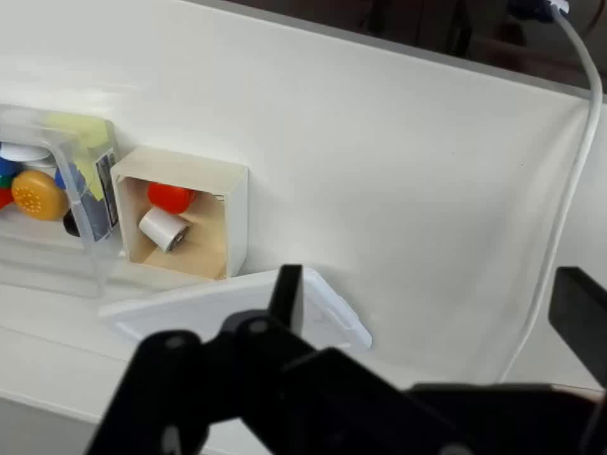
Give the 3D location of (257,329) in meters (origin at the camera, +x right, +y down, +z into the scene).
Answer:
(-0.011, 0.025, 0.114)

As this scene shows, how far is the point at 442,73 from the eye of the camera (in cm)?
43.3

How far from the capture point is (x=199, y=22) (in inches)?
18.34

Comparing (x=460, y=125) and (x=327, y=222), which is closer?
(x=460, y=125)

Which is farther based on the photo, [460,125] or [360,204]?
[360,204]

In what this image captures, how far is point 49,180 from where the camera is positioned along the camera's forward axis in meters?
0.603

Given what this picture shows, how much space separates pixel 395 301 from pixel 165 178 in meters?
0.323

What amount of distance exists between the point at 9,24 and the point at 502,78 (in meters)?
0.514

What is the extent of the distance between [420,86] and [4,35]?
1.475ft

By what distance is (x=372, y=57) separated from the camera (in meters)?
0.441

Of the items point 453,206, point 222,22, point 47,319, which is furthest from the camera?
point 47,319

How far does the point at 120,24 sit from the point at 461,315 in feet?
1.698

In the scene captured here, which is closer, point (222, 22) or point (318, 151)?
point (222, 22)

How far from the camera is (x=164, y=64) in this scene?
0.500m

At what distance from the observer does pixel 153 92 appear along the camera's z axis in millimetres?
522

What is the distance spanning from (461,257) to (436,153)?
0.140 metres

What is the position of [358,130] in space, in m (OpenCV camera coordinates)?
(0.059, -0.102, 0.485)

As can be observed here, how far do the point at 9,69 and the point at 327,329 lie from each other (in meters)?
0.491

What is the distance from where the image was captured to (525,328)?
56.1 centimetres

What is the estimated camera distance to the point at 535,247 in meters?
0.510

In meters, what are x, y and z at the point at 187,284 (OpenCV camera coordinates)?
(-0.153, 0.075, 0.630)

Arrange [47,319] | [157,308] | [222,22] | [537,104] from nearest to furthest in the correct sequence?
[537,104]
[222,22]
[157,308]
[47,319]

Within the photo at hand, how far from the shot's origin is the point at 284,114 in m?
0.497
